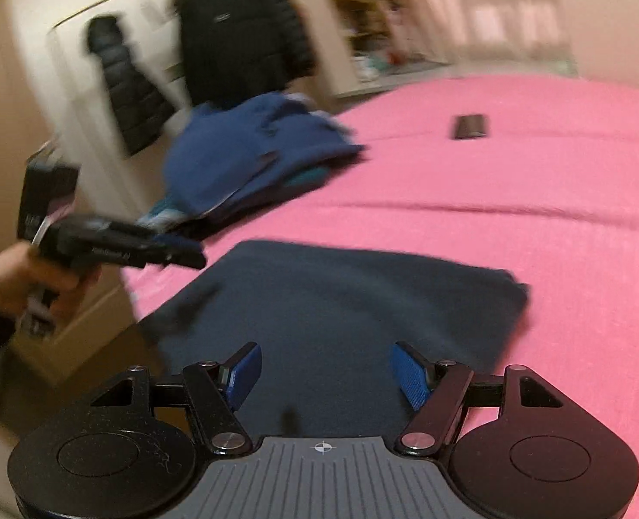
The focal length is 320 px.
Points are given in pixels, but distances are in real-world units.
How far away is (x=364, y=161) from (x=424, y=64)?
1794 millimetres

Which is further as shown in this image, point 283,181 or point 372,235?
point 283,181

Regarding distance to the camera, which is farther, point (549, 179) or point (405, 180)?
point (405, 180)

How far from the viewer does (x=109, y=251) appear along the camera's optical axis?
21.9 cm

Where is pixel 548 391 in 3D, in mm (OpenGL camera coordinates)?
(63, -36, -67)

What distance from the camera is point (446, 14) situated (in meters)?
1.567

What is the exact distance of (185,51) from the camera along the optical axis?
1151 millimetres

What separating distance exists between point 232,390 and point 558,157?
0.540 m

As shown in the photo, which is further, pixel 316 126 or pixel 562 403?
pixel 316 126

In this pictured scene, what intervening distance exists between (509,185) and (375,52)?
2.171 m

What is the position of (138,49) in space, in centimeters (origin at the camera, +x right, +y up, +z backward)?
(-89.6, 105.3, -116.1)

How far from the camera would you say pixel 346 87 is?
6.159 ft

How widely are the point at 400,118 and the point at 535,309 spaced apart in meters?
0.721

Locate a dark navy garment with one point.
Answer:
(345, 308)

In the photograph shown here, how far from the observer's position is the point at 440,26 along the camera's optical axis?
1.651 metres

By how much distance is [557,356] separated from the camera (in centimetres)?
17.6

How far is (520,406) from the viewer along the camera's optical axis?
0.061 meters

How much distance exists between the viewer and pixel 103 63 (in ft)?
2.517
